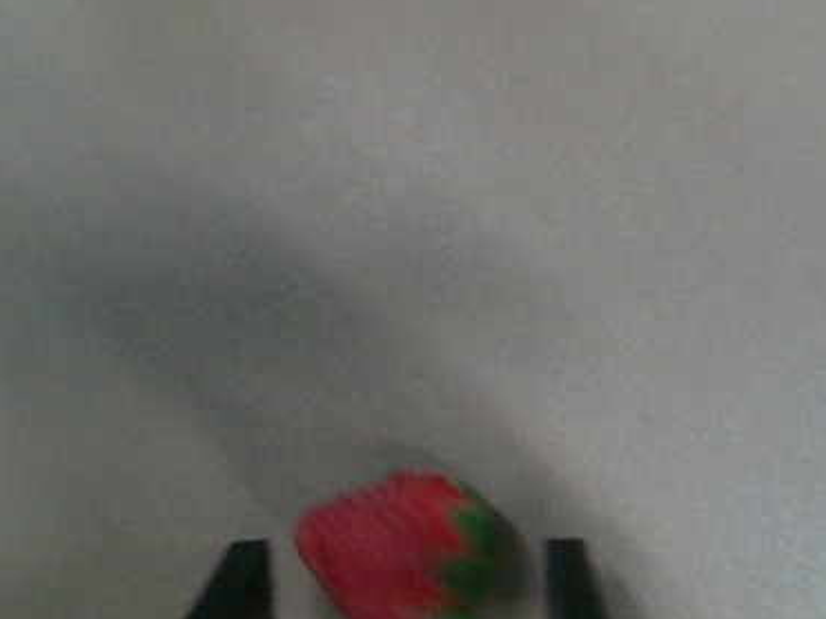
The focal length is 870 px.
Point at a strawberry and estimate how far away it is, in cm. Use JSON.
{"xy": [401, 546], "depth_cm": 15.3}
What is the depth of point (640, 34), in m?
0.183
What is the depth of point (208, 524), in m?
0.175
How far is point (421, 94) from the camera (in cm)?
18.8
